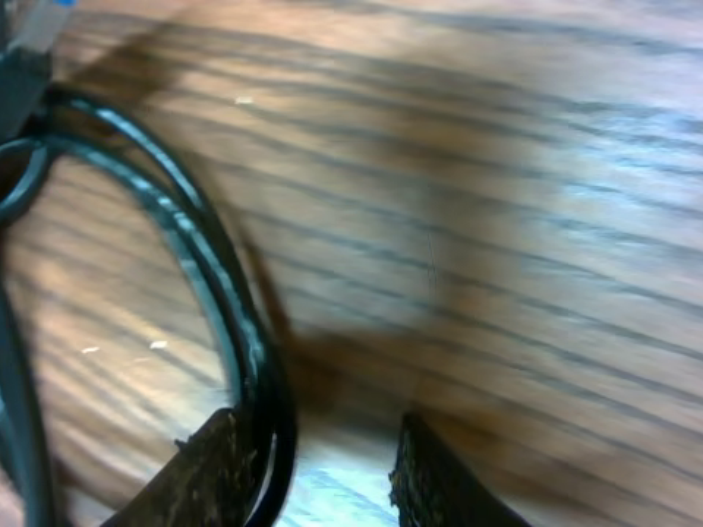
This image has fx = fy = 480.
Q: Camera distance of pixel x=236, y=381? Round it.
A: Somewhere near 0.10 m.
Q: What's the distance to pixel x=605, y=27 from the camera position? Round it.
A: Around 0.08 m.
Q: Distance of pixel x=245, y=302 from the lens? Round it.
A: Somewhere near 0.10 m.
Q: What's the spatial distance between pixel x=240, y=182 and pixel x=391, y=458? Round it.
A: About 0.07 m.
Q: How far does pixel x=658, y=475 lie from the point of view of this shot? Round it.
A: 0.09 m from the camera.
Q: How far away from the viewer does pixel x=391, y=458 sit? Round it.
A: Around 0.10 m.
